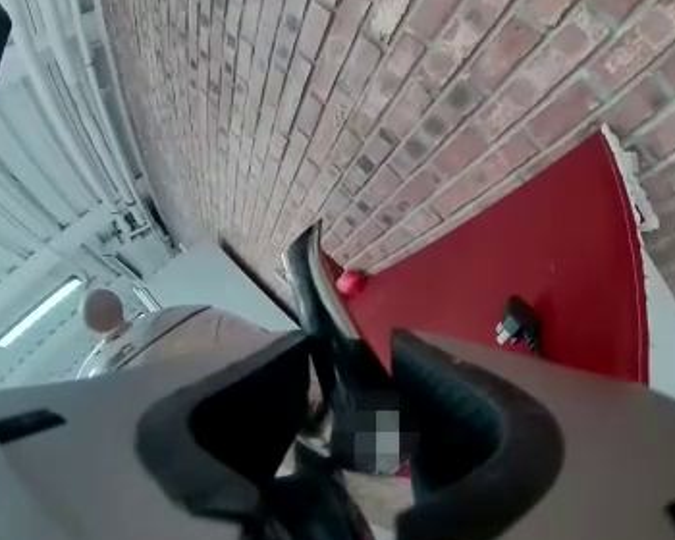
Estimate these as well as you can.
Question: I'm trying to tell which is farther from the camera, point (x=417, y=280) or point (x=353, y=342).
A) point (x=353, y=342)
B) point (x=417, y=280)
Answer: B

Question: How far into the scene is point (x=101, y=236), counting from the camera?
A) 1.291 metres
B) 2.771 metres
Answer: B

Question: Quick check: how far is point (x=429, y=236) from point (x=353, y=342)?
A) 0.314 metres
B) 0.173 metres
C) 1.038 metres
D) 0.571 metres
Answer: D

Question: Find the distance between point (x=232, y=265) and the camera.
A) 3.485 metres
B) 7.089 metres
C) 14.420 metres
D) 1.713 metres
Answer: D

